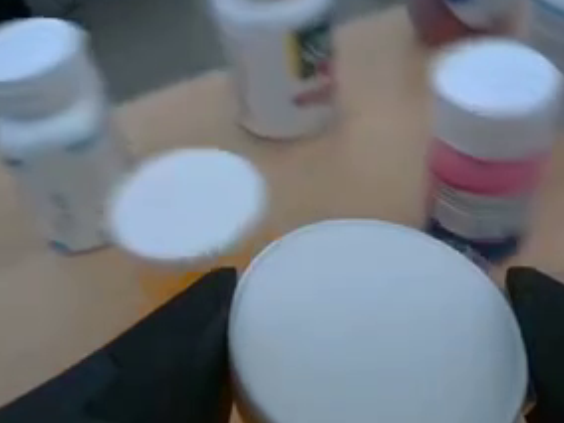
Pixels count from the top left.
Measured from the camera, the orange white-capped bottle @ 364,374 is 8.9 cm away.
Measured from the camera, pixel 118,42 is 225.9 cm away.
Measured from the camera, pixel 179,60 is 213.9 cm away.
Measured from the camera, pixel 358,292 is 9.7 cm away.
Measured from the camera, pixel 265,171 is 29.1 cm away.
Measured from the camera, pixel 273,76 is 27.4 cm away.
